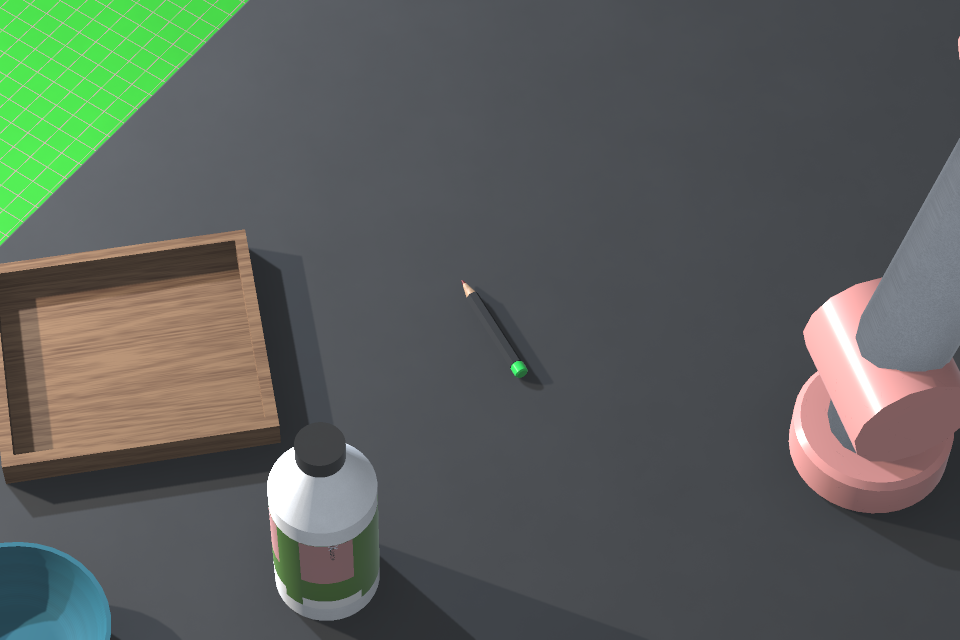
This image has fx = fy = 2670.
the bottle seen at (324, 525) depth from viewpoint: 1.6 meters.
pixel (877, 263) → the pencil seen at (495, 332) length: 0.3 meters.
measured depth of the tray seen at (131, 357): 1.8 meters.
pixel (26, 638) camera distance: 1.6 meters.
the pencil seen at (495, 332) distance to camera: 1.8 meters.
